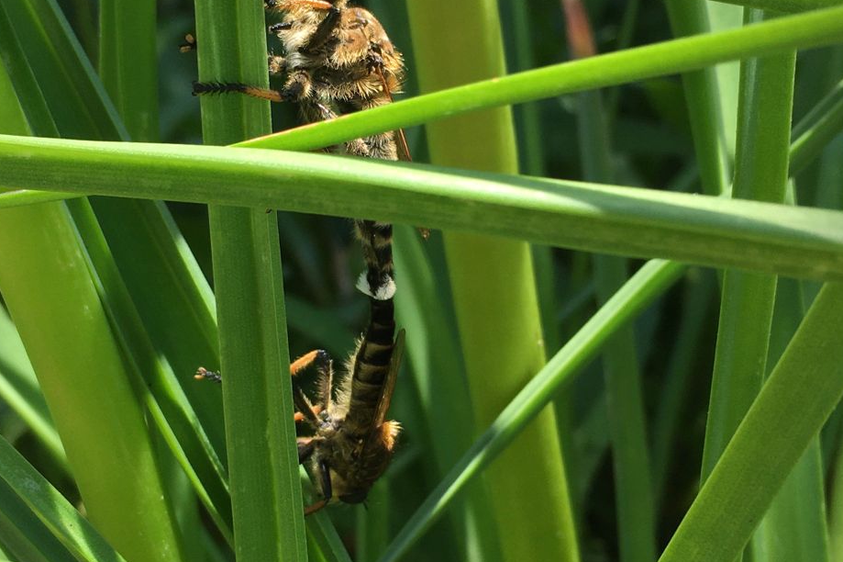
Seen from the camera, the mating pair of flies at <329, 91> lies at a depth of 14.3 cm.
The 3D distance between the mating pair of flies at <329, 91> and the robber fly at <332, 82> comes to 0.1 cm.
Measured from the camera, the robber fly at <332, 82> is 14.4 cm away.
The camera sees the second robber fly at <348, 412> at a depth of 13.8 cm.
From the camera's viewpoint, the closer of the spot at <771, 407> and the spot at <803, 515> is the spot at <771, 407>.
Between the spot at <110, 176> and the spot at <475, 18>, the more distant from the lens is the spot at <475, 18>.
